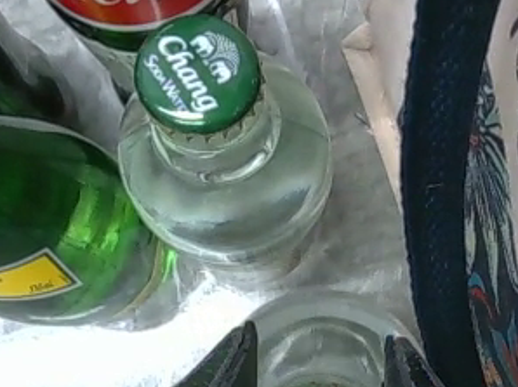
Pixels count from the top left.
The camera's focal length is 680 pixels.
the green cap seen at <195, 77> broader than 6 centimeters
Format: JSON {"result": false}
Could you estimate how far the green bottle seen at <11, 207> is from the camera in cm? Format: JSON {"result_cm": 17.3}
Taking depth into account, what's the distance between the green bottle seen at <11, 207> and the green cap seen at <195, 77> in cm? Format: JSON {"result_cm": 6.6}
